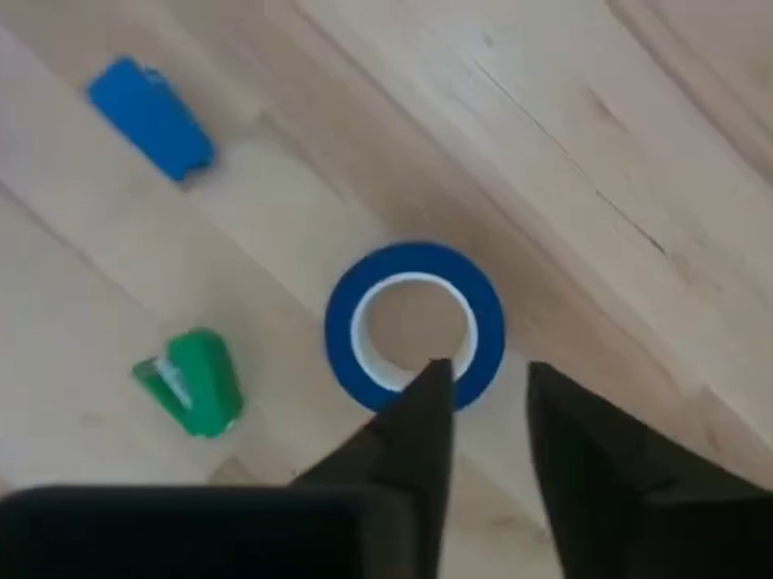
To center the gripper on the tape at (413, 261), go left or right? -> left
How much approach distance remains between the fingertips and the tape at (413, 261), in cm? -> 7.5 cm
